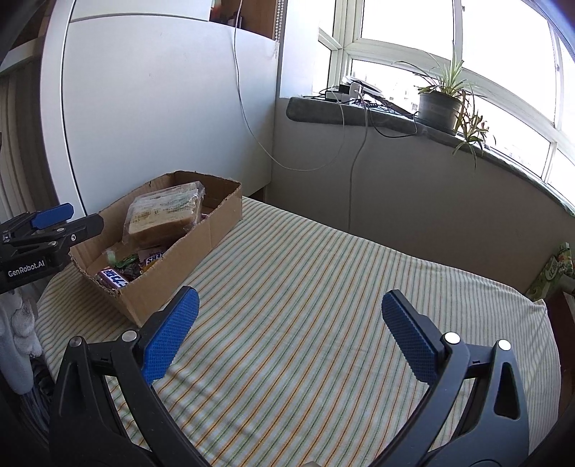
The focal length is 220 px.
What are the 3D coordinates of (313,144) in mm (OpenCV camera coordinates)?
(77, -257, 659)

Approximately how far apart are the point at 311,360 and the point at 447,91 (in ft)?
2.343

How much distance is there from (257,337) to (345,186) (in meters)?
0.566

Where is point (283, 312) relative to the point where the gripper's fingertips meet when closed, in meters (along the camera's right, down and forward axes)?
(-0.007, 0.057, 0.100)

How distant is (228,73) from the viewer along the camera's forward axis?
42.8 centimetres

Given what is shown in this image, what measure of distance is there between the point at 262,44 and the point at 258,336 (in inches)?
27.02

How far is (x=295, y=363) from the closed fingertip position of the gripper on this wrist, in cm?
10.6

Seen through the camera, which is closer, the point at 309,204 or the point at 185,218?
the point at 185,218

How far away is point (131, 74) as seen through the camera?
9.11 inches

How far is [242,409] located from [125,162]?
0.399 meters

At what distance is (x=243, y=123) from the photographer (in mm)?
556

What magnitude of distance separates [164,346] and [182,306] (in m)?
0.023

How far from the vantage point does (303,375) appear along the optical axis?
0.170 metres

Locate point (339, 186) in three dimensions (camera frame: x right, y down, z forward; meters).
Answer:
(0.161, -0.128, 0.679)

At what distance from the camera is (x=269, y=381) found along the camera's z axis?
0.161 meters

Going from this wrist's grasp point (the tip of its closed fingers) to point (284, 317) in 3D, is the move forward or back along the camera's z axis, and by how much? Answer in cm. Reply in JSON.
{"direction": "forward", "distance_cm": 9.5}

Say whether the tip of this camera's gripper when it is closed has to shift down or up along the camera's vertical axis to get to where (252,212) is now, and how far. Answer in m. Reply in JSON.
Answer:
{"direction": "up", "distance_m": 0.063}

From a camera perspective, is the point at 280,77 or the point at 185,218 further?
the point at 280,77

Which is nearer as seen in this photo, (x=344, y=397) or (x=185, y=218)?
(x=344, y=397)

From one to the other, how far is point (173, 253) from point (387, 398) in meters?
0.259

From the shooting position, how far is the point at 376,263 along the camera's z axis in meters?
0.303

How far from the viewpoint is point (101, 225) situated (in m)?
0.143

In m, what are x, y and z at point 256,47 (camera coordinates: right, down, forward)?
(-0.090, -0.493, 0.457)

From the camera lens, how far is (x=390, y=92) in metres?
1.045

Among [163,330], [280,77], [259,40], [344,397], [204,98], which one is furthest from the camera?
[280,77]

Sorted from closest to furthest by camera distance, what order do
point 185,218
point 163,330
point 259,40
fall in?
1. point 163,330
2. point 185,218
3. point 259,40

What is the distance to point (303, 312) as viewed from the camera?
0.231m
